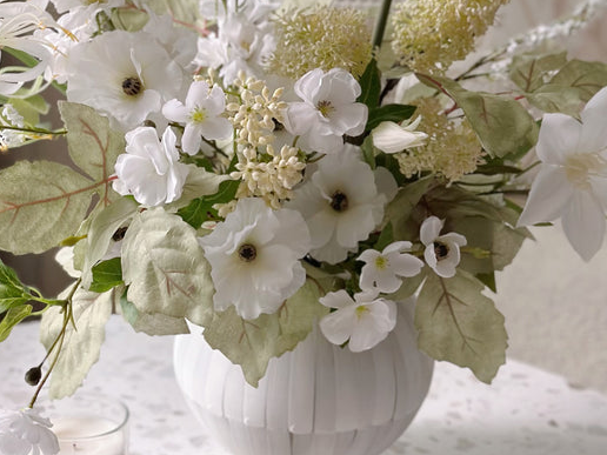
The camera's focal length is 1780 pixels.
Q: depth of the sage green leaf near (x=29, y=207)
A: 104.7 centimetres.
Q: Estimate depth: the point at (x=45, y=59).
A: 104.2 centimetres.
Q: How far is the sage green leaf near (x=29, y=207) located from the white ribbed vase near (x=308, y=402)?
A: 22.7 centimetres.
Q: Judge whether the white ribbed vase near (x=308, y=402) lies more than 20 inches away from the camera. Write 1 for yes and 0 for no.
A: 1
